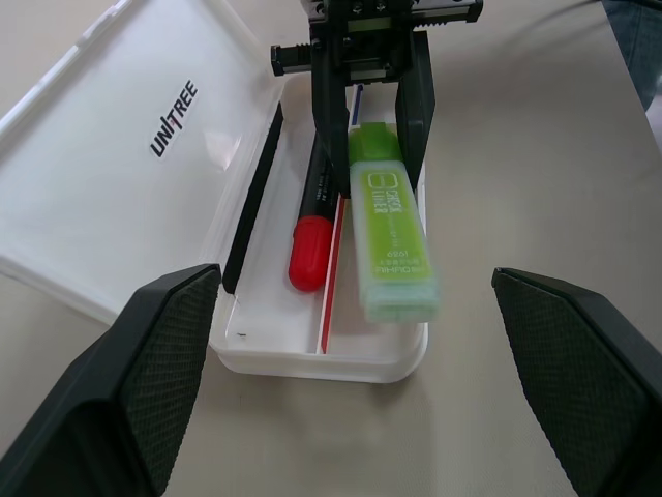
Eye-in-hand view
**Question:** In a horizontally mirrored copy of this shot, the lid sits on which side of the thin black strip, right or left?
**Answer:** right

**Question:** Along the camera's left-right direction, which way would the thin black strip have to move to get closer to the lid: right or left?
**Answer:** left

